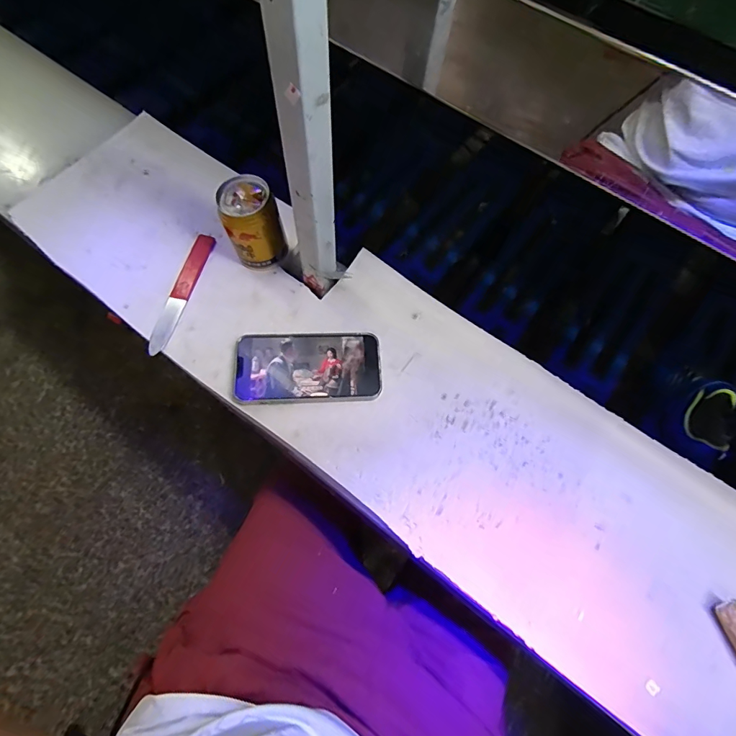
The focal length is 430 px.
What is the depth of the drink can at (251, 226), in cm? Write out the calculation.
Edges: (235, 176), (266, 268)
Actual span across the view ≈ 11.5 cm
Span in the image = √((266 − 235)² + (268 − 176)²) = 97 px
Distance = focal length × actual span ÷ span in the image = 430 × 11.5 ÷ 97 = 51.0 cm
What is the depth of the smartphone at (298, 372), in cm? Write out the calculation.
Edges: (234, 371), (380, 368)
Actual span across the view ≈ 16.6 cm
Span in the image = √((380 − 234)² + (371 − 368)²) = 146 px
Distance = focal length × actual span ÷ span in the image = 430 × 16.6 ÷ 146 = 48.9 cm
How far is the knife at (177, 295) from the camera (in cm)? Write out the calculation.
Edges: (207, 236), (151, 356)
Actual span across the view ≈ 16.1 cm
Span in the image = √((207 − 151)² + (356 − 236)²) = 132 px
Distance = focal length × actual span ÷ span in the image = 430 × 16.1 ÷ 132 = 52.4 cm
